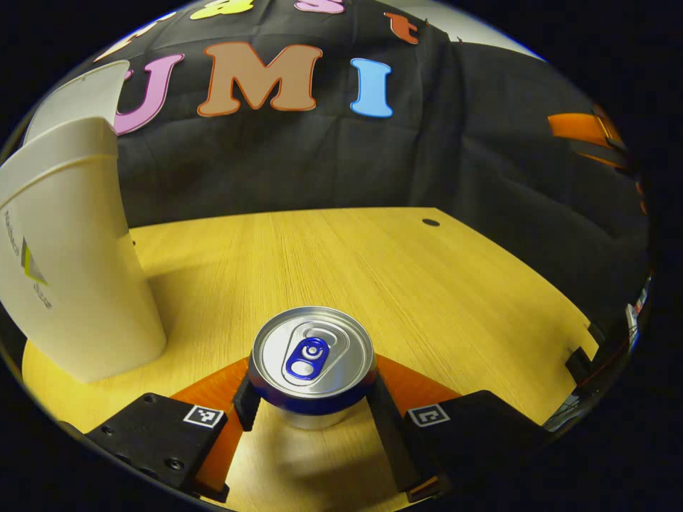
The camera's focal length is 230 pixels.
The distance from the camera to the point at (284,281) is 0.31 m.
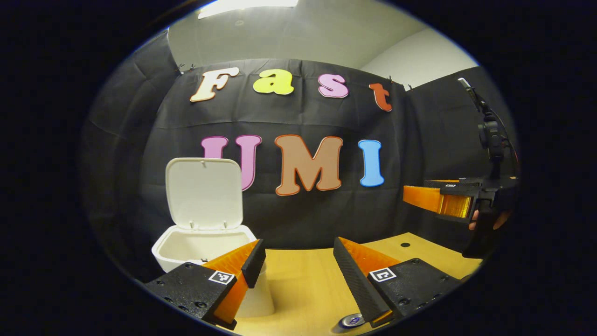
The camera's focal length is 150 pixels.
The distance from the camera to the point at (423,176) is 0.63 m.
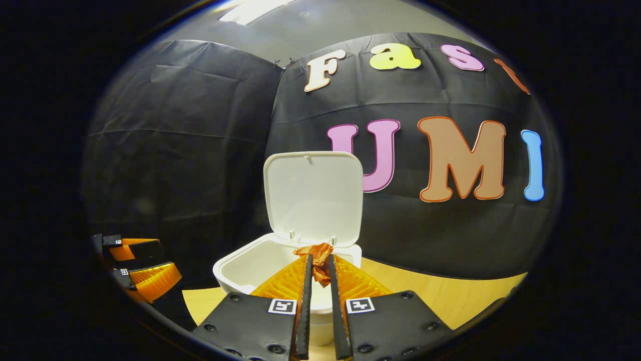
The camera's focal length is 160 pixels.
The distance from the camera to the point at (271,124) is 1.04 m.
